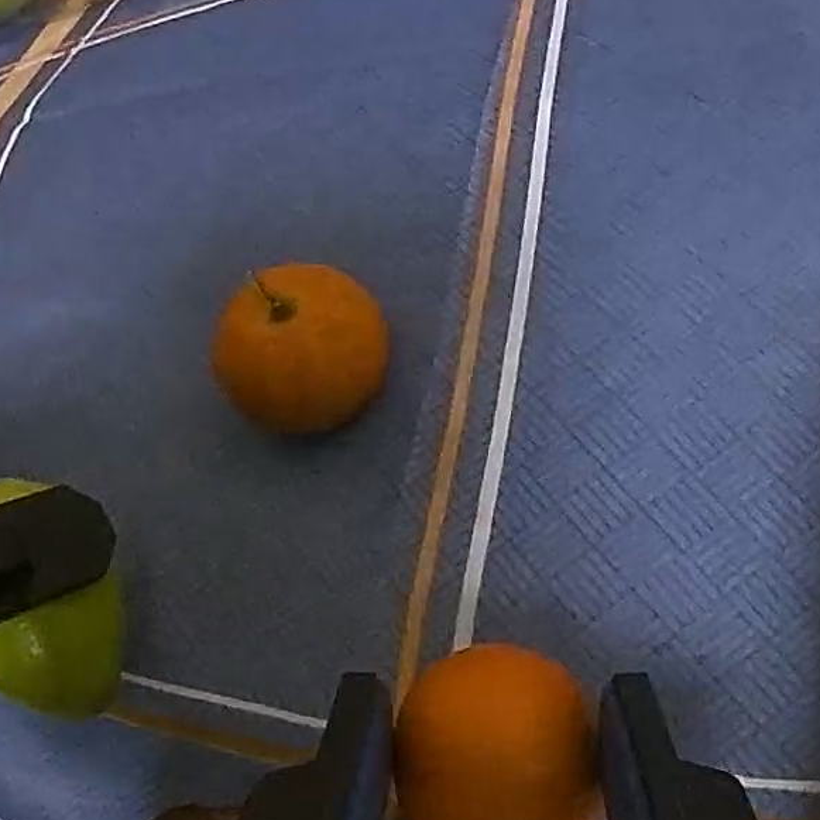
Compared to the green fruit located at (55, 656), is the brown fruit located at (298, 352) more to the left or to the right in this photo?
Right
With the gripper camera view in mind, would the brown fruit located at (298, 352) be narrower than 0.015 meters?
Nope
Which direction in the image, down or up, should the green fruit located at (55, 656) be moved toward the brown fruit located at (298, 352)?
Up
